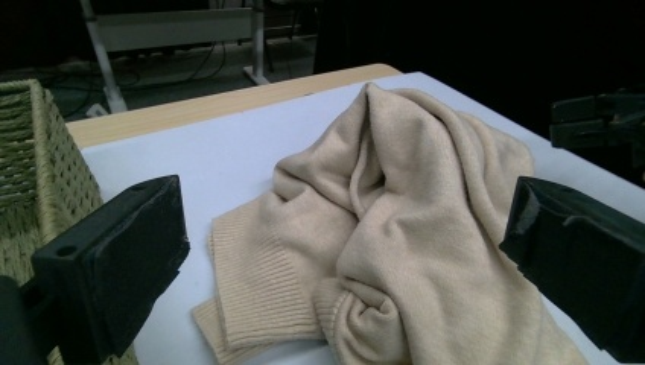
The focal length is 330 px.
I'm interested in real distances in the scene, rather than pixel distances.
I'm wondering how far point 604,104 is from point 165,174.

Roughly 470 mm.

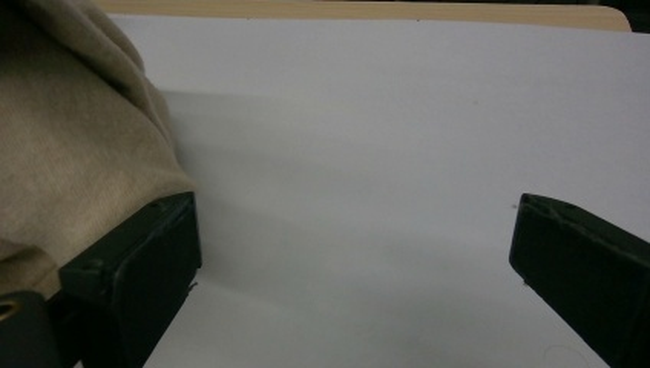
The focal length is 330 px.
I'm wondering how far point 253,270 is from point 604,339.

Roughly 153 mm.

